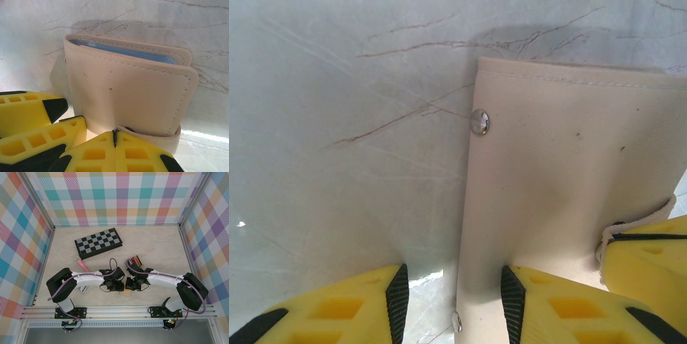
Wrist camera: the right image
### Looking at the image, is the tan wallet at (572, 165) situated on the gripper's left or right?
right

